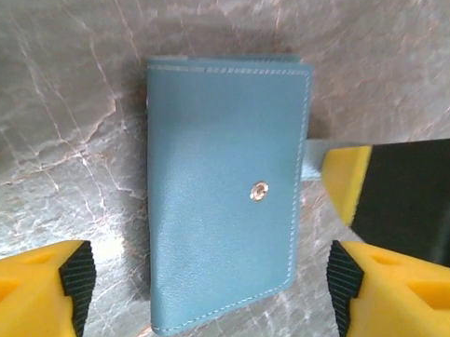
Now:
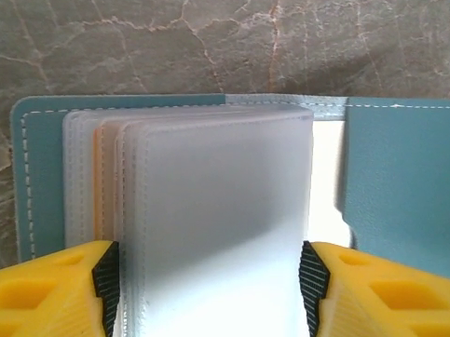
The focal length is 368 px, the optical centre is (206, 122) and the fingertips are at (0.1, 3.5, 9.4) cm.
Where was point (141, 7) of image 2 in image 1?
out of view
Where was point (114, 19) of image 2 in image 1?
[175, 6]
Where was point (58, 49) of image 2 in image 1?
[142, 29]
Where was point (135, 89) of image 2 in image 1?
[189, 55]
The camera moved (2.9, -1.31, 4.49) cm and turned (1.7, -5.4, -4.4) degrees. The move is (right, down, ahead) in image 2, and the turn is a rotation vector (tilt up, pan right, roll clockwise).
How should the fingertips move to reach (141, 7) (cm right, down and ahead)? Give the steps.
Match in image 1: out of view, so can't triangulate
Depth ≈ 9.9 cm
Right of the camera = (x − centre x) × depth / focal length = (141 − 206) × 9.9 / 368 = -1.7 cm
Down from the camera = (y − centre y) × depth / focal length = (7 − 122) × 9.9 / 368 = -3.1 cm
From the fingertips = (right, down, depth) − fingertips = (-1.7, -3.1, 9.9) − (0.1, 3.5, 9.4) = (-1.8, -6.6, 0.5) cm
Is that point where the fingertips would close? no
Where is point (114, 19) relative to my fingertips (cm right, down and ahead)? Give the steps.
Match in image 1: (175, 6)
Lens distortion: small
Without the rotation = (175, 6) rotated by (-1.7, 5.4, 4.4) degrees = (218, 17)
Parallax in x = 218 − 114 = 104 px
Pixels from centre = 218 − 206 = 12 px
Depth = (focal length × move right − pixels from centre × move ahead) / parallax = (368 × 2.9 − 12 × 4.49) / 104 = (1067.2 − 53.88) / 104 = 1013.32 / 104 = 9.7 cm
Right of the camera = (x − centre x) × depth / focal length = (114 − 206) × 9.7 / 368 = -2.4 cm
Down from the camera = (y − centre y) × depth / focal length = (19 − 122) × 9.7 / 368 = -2.7 cm
From the fingertips = (right, down, depth) − fingertips = (-2.4, -2.7, 9.7) − (0.1, 3.5, 9.4) = (-2.5, -6.2, 0.3) cm
Is that point where the fingertips would close? no
